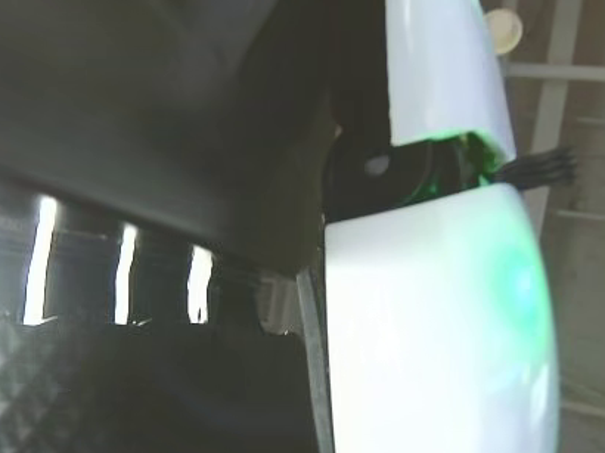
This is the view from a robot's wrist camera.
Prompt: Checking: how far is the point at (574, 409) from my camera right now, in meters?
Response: 2.408

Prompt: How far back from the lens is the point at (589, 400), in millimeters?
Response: 2401

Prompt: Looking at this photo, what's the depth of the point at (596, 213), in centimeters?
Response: 256.6

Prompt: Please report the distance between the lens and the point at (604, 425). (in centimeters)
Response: 236.0

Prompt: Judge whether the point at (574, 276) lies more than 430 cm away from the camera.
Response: No

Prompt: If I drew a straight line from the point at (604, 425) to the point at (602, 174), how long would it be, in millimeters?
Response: 1232

